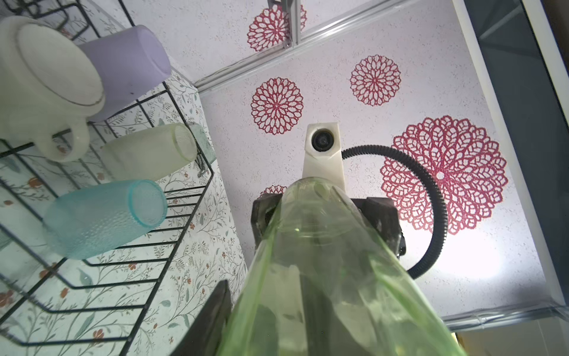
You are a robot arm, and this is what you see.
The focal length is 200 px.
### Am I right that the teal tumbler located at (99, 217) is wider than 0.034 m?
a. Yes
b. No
a

